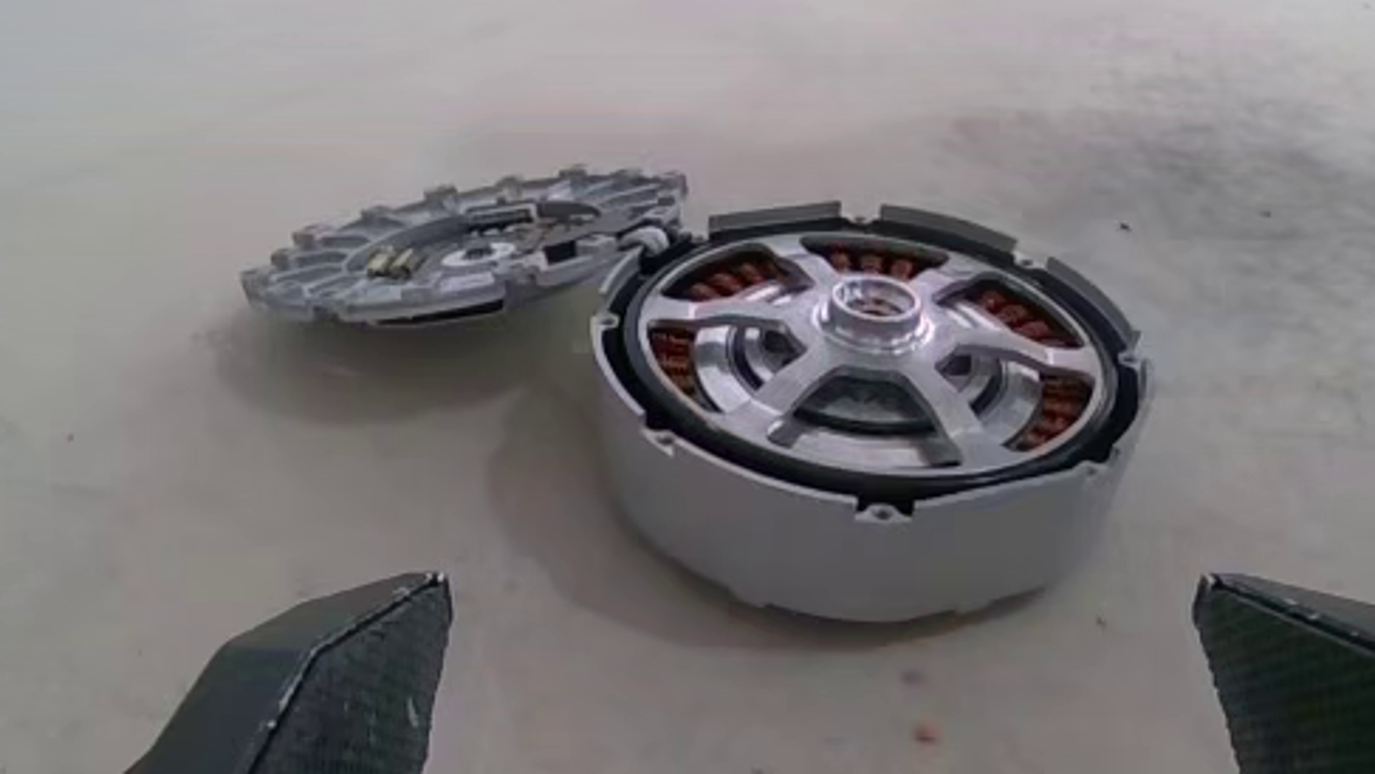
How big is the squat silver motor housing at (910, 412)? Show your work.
Physical size: about 8.9 cm
Opposite edges: (602, 412), (1144, 412)
Apparent size = 1144 - 602 = 542 px
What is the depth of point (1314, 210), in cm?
29.8
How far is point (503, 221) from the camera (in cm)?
22.8
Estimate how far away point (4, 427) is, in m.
0.20
